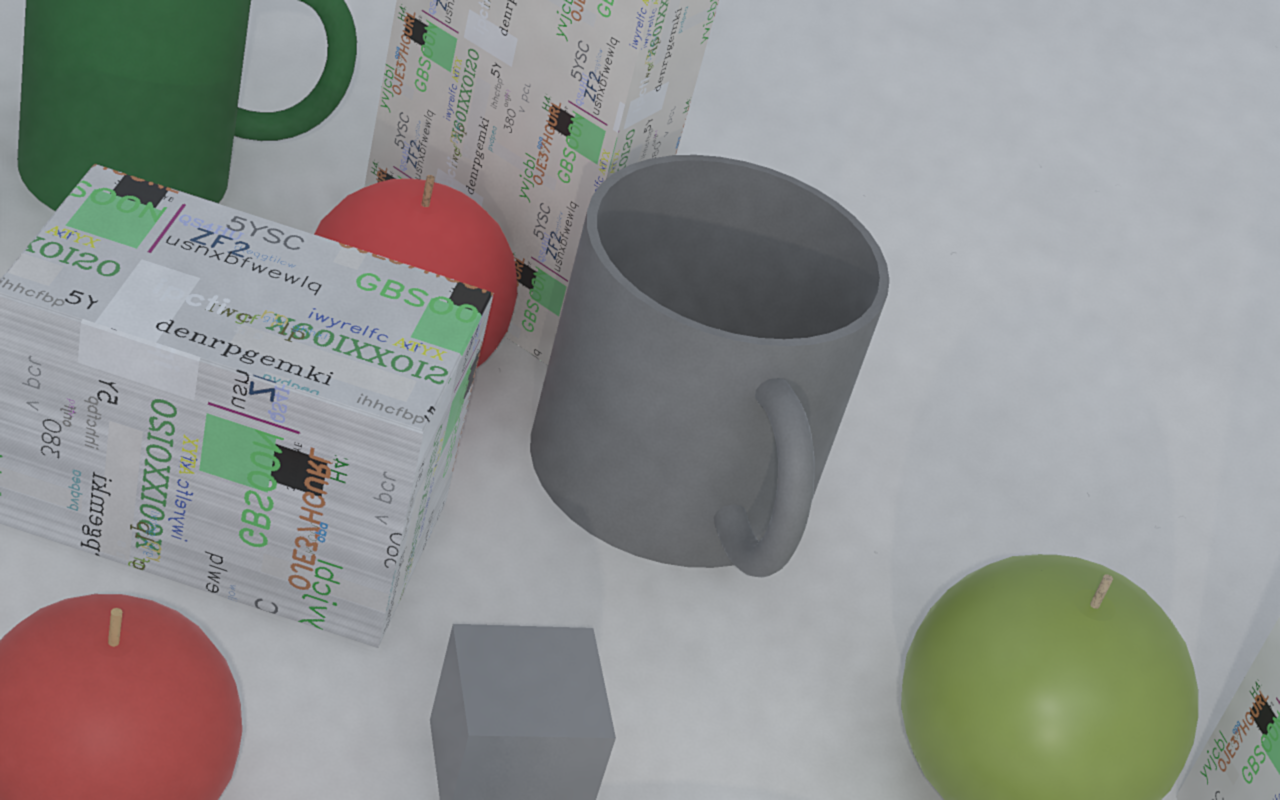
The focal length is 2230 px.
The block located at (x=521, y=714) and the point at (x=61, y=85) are 27.4 centimetres apart.
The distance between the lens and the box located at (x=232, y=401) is 57.4 centimetres.
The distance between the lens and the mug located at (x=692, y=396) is 62.8 centimetres.
